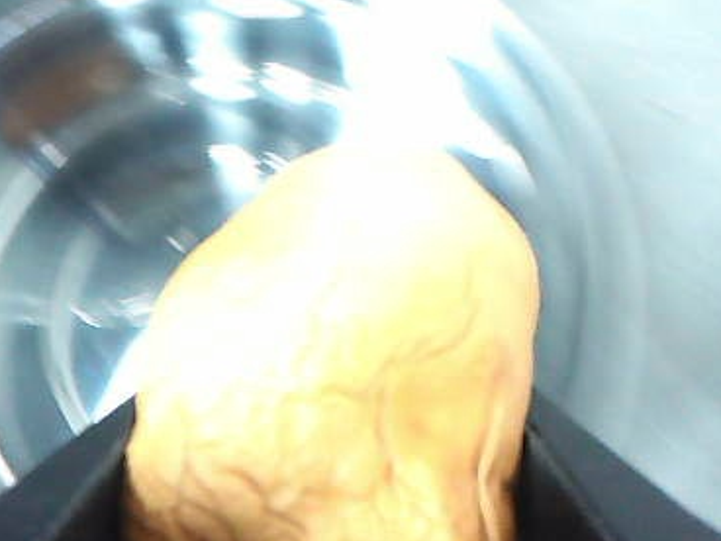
The point at (x=65, y=349) is at a depth of 34.9 cm.
The point at (x=422, y=228) is at a depth of 9.9 cm.
In camera coordinates, the point at (x=251, y=38) has a depth of 31.0 cm.
The direct distance between the point at (x=36, y=394) and the point at (x=65, y=349) works out to 2.0 cm.
The distance between the lens and the point at (x=418, y=51) is 28.8 cm.
Out of the point at (x=690, y=320) and the point at (x=147, y=406), the one further from the camera is the point at (x=690, y=320).
The camera's distance to the point at (x=36, y=394) comes out to 34.1 cm.
